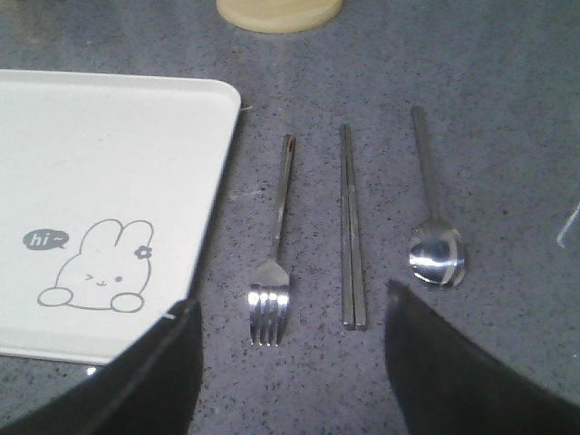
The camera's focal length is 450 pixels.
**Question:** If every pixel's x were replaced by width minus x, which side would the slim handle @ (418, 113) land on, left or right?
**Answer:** left

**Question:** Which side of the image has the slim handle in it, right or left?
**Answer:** right

